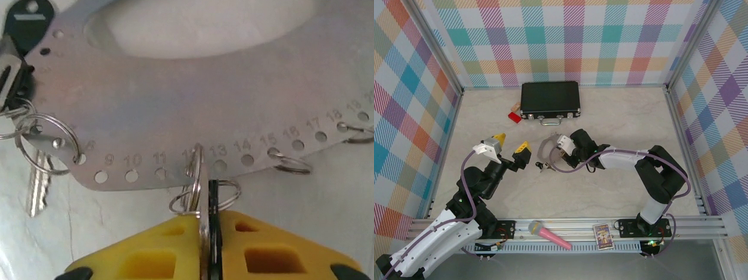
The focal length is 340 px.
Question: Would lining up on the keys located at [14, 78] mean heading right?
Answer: nope

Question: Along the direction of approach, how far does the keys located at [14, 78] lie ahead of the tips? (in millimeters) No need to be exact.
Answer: 43

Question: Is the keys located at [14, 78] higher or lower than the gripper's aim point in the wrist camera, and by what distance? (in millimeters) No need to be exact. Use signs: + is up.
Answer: 27

